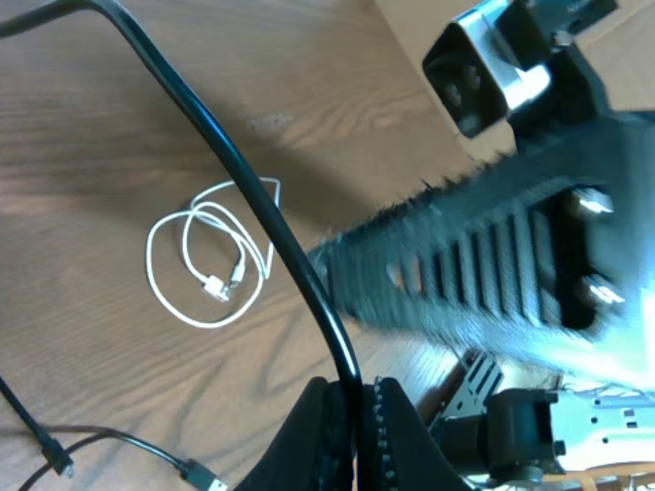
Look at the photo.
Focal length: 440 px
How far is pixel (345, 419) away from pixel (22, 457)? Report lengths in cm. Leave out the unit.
31.5
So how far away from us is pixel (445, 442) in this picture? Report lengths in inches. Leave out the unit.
19.2
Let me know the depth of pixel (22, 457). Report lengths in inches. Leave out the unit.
11.8
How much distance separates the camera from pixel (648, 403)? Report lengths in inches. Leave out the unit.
14.9
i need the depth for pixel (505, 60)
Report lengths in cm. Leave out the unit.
15.3
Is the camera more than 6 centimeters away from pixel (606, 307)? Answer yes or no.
yes
